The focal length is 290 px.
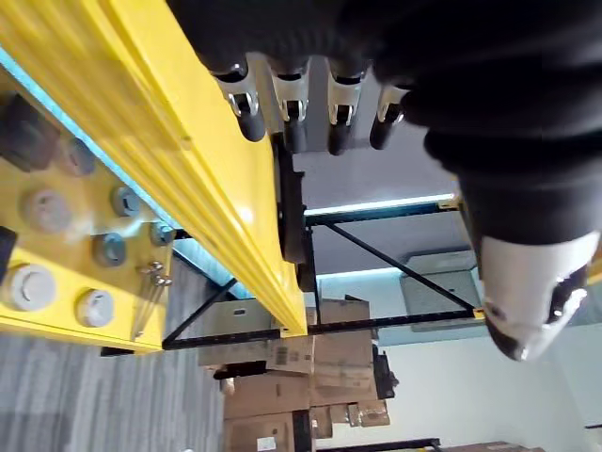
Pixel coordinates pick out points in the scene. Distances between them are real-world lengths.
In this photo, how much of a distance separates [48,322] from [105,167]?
0.39 metres

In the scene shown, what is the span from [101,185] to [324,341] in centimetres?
111.6

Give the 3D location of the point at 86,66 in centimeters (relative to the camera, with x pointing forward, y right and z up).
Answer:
(11.2, -8.3, 6.7)

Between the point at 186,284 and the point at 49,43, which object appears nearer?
the point at 49,43

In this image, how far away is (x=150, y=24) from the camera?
117 mm

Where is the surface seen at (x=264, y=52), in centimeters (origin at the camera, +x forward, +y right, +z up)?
(7.4, -1.0, 4.7)

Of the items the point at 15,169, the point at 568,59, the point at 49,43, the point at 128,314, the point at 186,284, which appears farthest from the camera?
the point at 186,284

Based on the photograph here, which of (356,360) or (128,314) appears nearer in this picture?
(128,314)

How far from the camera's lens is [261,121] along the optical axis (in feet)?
0.48

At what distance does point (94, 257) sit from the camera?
67.0 centimetres

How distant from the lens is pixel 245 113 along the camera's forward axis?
13.3 cm

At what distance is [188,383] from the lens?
4.165 ft

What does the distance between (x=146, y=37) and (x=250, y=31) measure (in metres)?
0.08

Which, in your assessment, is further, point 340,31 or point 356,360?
point 356,360

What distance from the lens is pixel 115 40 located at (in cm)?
10.4

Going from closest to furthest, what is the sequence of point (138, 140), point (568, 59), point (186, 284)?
1. point (568, 59)
2. point (138, 140)
3. point (186, 284)

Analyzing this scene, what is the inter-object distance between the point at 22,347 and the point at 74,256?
9.39 inches

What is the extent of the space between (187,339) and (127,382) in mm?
236

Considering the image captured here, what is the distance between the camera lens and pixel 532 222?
84 mm

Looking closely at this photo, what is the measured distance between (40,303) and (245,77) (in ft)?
2.07

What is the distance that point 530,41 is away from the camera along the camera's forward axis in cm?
5.2

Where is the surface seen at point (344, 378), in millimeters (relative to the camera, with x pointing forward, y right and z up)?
(1484, 200, -688)

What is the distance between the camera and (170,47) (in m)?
0.14
